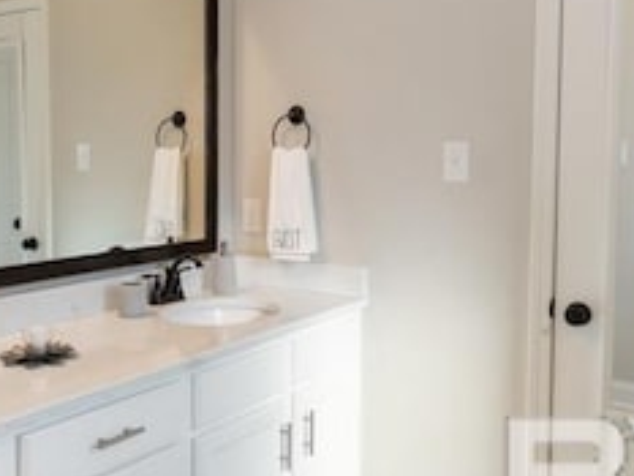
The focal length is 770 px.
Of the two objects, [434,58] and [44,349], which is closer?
[44,349]

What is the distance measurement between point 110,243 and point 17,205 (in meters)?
0.38

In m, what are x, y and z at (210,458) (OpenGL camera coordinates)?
(-0.29, -0.56, -1.99)

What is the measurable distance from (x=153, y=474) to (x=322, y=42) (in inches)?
59.4

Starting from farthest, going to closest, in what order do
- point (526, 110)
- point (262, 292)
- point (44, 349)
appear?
point (262, 292) > point (526, 110) > point (44, 349)

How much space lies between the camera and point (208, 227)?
2.72 metres

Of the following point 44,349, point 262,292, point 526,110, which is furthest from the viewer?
point 262,292

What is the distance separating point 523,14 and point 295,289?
1142 mm

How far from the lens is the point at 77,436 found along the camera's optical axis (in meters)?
1.57

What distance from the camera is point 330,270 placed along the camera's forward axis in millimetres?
2674

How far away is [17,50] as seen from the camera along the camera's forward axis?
1.98 m

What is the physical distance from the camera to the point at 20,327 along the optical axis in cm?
203

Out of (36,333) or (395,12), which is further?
(395,12)

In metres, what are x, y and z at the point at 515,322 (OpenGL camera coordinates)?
(0.55, -0.24, -2.40)

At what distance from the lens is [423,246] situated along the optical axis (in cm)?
252

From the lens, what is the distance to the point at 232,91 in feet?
9.14

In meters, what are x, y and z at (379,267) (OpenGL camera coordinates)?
(0.18, -0.09, -2.60)

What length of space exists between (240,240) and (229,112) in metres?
0.47

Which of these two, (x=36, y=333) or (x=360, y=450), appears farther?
(x=360, y=450)

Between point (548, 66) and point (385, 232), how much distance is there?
70 cm

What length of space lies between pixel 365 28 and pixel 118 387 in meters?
1.46

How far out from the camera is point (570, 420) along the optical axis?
235 centimetres

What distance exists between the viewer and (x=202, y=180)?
2.69 m
